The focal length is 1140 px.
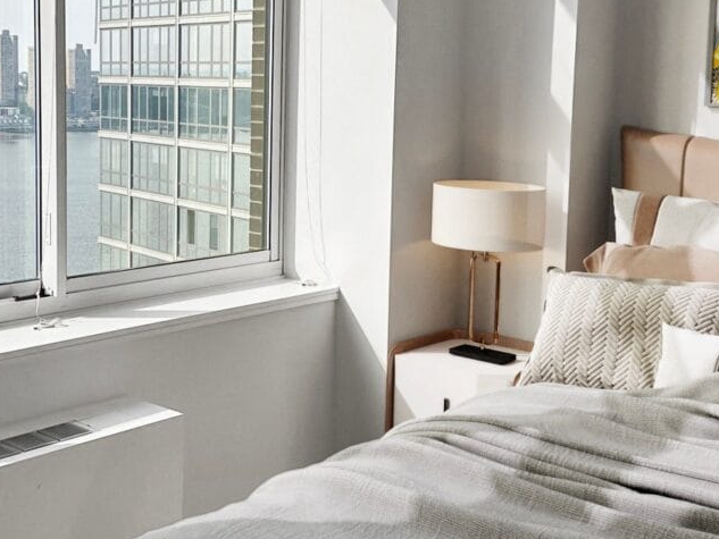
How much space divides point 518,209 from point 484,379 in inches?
20.3

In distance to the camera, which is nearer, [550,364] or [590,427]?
[590,427]

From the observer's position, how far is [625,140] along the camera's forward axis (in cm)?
363

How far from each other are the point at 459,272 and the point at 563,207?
1.61 feet

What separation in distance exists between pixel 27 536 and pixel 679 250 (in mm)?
1850

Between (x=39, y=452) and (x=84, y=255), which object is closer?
(x=39, y=452)

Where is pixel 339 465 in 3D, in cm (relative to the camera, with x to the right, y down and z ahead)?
(-5, 40, 235)

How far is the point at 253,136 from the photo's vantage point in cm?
382

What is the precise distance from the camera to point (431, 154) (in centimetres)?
372

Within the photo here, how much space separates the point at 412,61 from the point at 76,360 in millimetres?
1406

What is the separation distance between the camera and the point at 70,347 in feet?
9.77

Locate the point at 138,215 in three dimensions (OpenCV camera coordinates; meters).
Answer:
(-0.68, -0.17, 3.46)

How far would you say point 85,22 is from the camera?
3.19 meters

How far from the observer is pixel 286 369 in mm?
3654

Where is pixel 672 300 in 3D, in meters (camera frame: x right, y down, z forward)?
(0.76, 0.07, 2.91)

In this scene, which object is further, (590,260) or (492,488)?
(590,260)

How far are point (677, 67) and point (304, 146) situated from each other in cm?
120

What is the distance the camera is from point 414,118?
362 cm

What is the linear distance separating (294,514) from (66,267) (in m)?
1.41

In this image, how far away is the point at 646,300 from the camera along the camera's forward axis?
2930 mm

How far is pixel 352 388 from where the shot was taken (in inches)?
151

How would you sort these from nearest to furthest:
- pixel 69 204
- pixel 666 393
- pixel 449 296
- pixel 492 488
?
pixel 492 488
pixel 666 393
pixel 69 204
pixel 449 296

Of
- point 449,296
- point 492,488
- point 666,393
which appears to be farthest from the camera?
point 449,296
